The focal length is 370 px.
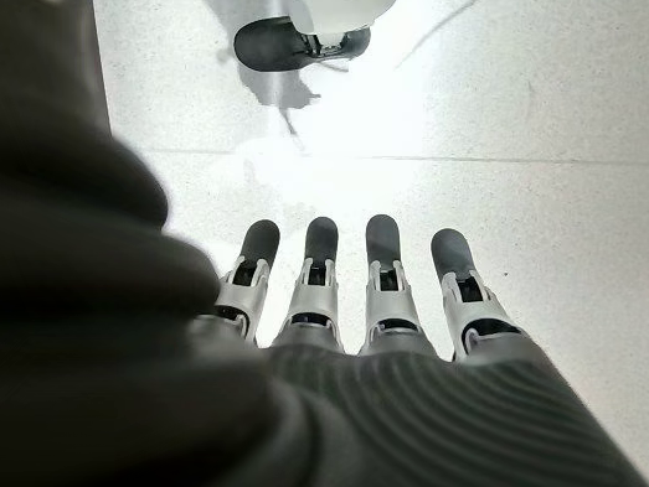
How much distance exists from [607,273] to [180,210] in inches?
26.96

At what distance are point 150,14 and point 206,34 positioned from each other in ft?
0.252

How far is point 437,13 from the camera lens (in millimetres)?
484

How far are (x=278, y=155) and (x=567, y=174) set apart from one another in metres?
0.430

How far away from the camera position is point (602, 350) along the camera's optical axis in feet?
2.108

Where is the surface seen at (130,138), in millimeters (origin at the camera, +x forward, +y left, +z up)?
(533, 283, 155)

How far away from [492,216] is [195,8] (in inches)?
20.31

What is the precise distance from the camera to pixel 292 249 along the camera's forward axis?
0.588 m

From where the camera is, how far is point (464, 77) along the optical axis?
50.9 centimetres

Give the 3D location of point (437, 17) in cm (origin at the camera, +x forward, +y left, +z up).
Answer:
(48.5, -15.0, 30.1)

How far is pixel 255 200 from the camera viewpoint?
22.17 inches

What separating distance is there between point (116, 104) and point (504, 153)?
1.853 feet

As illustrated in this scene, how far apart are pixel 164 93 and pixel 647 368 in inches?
35.97

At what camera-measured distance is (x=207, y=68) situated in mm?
504

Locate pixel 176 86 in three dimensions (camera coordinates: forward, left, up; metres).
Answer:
(0.511, 0.208, 0.222)

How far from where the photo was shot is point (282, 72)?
0.507m

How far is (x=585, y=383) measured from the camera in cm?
66.4

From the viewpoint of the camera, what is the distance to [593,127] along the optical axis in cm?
52.8
